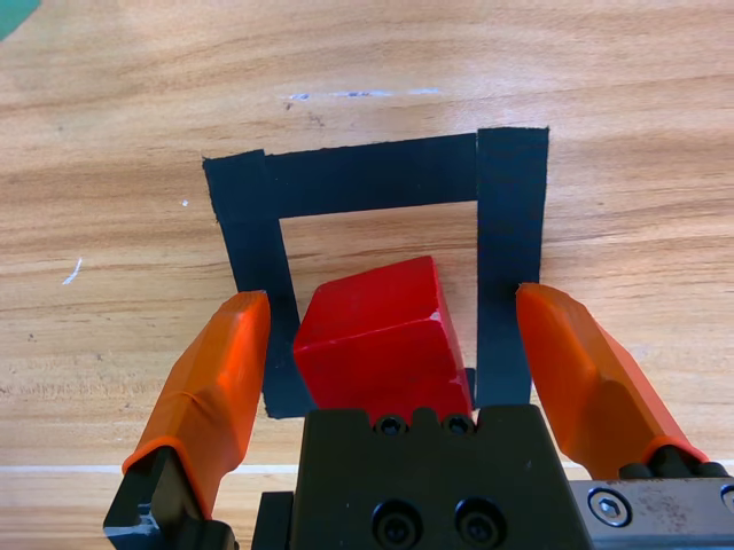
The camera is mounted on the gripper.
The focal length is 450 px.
Distance from camera to the red cube at (379, 340) minus distance to point (396, 502): what is it?
Options: 2.1 in | 4.8 in | 3.2 in | 7.1 in
Answer: 2.1 in
Distance from camera to point (78, 531) minus distance to point (329, 117): what is it?
Options: 7.0 in | 3.8 in
Answer: 3.8 in
Distance from camera to point (25, 374) minus distance to point (133, 215): what is it?
Options: 0.6 in | 0.3 in | 1.4 in
Answer: 1.4 in
Between the red cube at (379, 340) and point (133, 215), what's the distance?
Options: 7.3 in | 3.7 in | 14.4 in | 1.9 in
Answer: 3.7 in
Calculate the distance from point (617, 308) to point (329, 117).
Options: 1.4 in | 0.8 in | 2.4 in | 4.4 in
Answer: 4.4 in
